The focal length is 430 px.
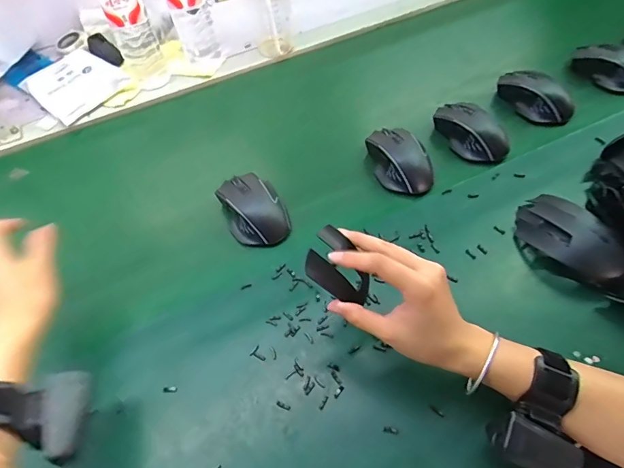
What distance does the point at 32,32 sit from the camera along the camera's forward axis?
803mm

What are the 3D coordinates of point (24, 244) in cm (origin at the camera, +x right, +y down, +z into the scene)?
(-28.0, 1.0, 41.7)

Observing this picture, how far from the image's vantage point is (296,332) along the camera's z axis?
45.4cm

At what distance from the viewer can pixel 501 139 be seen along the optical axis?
0.586 meters

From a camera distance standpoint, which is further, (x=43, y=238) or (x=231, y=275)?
(x=231, y=275)

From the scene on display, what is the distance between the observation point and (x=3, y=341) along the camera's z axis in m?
0.364

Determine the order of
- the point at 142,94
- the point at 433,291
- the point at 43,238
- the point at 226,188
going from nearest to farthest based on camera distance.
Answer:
the point at 433,291, the point at 43,238, the point at 226,188, the point at 142,94

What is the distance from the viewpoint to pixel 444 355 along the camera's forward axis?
0.357 m

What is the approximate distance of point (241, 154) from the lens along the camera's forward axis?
3.153 feet

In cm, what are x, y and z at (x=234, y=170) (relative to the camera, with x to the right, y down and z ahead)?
(-17.6, -14.4, 96.8)

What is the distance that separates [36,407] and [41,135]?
0.503 meters

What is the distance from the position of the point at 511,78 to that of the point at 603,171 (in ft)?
0.704

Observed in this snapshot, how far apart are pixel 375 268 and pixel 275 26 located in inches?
22.55

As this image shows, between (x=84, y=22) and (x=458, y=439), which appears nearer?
(x=458, y=439)

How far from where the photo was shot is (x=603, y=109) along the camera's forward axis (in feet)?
2.019

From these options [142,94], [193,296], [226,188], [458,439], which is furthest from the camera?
[142,94]

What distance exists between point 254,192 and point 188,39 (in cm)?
36.6

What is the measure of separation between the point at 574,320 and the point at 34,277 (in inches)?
21.18

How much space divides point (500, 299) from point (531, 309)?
0.104 ft

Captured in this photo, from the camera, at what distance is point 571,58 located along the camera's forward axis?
68.0 centimetres

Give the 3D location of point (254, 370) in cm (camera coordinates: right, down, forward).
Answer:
(-5.9, 13.9, 43.3)

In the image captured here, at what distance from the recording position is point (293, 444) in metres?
0.396

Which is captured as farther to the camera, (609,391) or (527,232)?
(527,232)
